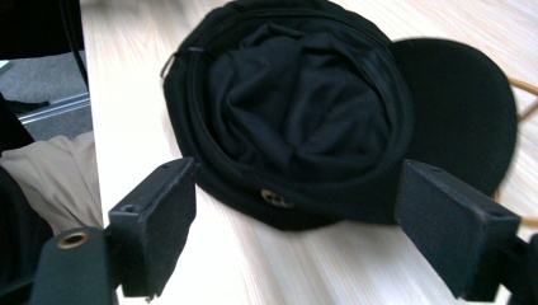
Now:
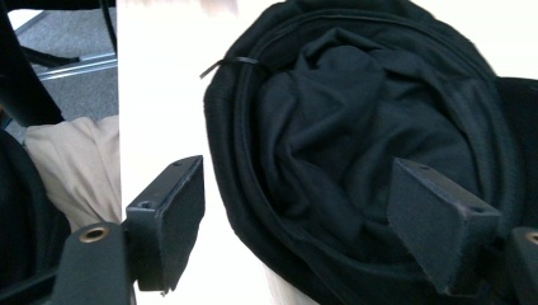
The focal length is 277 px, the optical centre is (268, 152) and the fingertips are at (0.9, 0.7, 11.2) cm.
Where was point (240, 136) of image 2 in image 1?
[194, 106]
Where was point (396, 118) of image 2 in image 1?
[316, 78]
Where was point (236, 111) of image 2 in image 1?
[188, 87]
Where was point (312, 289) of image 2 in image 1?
[266, 215]
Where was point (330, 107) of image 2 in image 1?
[259, 71]
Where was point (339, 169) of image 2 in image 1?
[275, 119]
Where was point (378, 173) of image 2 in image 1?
[306, 119]
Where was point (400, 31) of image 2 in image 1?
[318, 21]
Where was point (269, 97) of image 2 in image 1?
[214, 74]
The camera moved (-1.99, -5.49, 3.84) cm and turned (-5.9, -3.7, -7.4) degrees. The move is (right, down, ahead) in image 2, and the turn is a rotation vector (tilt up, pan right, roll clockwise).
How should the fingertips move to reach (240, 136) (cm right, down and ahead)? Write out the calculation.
In image 1: (194, 106)
Lens distortion: small
Without the rotation = (194, 106) rotated by (5.9, 3.7, 7.4) degrees = (220, 69)
Parallax in y = 69 - 136 = -67 px
Pixels from centre = 69 - 152 = -83 px
Depth = (focal length * move down - pixels from centre * move ahead) / parallax = (277 * (-5.49) - (-83) * 3.84) / (-67) = (-1520.73 - (-318.72)) / (-67) = -1202.01 / (-67) = 17.9 cm
Right of the camera = (x - centre x) * depth / focal length = (240 - 268) * 17.9 / 277 = -1.8 cm
Down from the camera = (y - centre y) * depth / focal length = (136 - 152) * 17.9 / 277 = -1.0 cm
From the fingertips = (right, down, depth) - fingertips = (-1.8, -1.0, 17.9) - (0.9, 0.7, 11.2) = (-2.7, -1.7, 6.7) cm
Between the fingers? no
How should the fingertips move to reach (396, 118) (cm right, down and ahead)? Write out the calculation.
In image 1: (316, 78)
Lens distortion: small
Without the rotation = (316, 78) rotated by (5.9, 3.7, 7.4) degrees = (348, 54)
Parallax in y = 54 - 118 = -64 px
Pixels from centre = 54 - 152 = -98 px
Depth = (focal length * move down - pixels from centre * move ahead) / parallax = (277 * (-5.49) - (-98) * 3.84) / (-64) = (-1520.73 - (-376.32)) / (-64) = -1144.41 / (-64) = 17.9 cm
Right of the camera = (x - centre x) * depth / focal length = (396 - 268) * 17.9 / 277 = 8.3 cm
Down from the camera = (y - centre y) * depth / focal length = (118 - 152) * 17.9 / 277 = -2.2 cm
From the fingertips = (right, down, depth) - fingertips = (8.3, -2.2, 17.9) - (0.9, 0.7, 11.2) = (7.4, -2.9, 6.7) cm
Between the fingers? no
